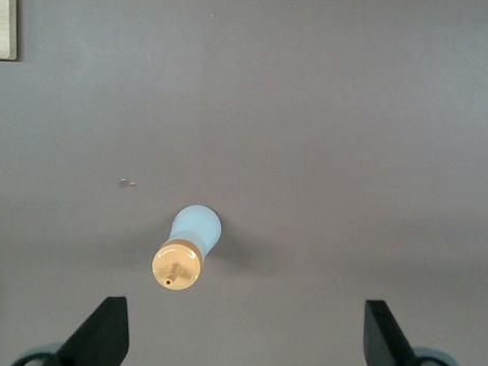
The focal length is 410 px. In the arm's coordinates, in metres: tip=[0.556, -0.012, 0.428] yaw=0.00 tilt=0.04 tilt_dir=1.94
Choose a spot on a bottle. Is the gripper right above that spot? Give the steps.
Bottle: pixel (187, 249)
Spot straight below the gripper: (269, 178)
Gap right in the image: about -0.088 m
Gap up in the image: about -0.058 m
Image right, in the arm's axes = (cos(yaw), sin(yaw)) = (cos(0.00), sin(0.00)) = (1.000, 0.000)
Image up, in the arm's axes = (-sin(yaw), cos(yaw)) = (0.000, 1.000)
Move = gap right * image right + gap up * image up = -0.088 * (1.000, 0.000) + (-0.058) * (0.000, 1.000) = (-0.088, -0.058) m
New position = tip + move = (0.556, -0.012) + (-0.088, -0.058) = (0.468, -0.070) m
Distance to move = sqrt((-0.088)^2 + (-0.058)^2) = 0.105 m
Lined up (within 0.02 m)? 0.105 >= 0.02, so no
